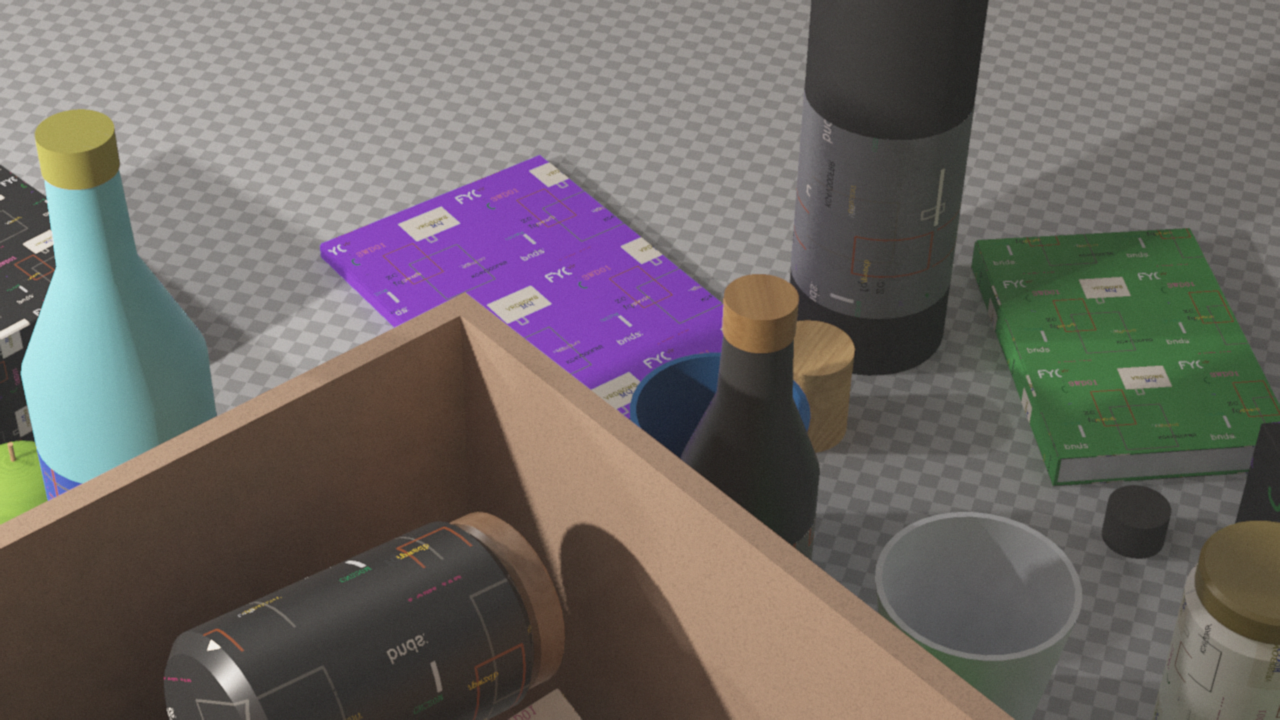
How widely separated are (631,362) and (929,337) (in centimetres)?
16.3

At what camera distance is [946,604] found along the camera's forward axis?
1024mm

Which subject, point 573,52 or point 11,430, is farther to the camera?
point 573,52

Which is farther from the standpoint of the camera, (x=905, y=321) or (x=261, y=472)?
(x=905, y=321)

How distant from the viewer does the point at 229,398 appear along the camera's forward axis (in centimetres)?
118.7

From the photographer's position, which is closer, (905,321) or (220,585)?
(220,585)

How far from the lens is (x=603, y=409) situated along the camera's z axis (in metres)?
0.852

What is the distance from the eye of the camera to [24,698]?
2.745 feet

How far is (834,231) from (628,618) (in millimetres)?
332

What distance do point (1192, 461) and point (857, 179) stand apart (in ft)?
0.747

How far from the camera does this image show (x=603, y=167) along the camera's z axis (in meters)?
1.357

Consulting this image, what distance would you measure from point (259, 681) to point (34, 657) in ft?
0.369

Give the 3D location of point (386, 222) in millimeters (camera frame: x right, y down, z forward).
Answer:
(-148, -80, 1294)

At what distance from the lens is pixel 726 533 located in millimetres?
807

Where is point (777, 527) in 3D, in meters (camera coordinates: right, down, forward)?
(0.058, 0.071, 0.934)

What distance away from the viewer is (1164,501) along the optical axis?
1107 mm

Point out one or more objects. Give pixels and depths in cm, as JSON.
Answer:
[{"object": "book", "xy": [1124, 355], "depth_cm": 119.6}, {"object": "cylinder", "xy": [1136, 521], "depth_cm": 109.6}]

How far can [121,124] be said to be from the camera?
54.46 inches
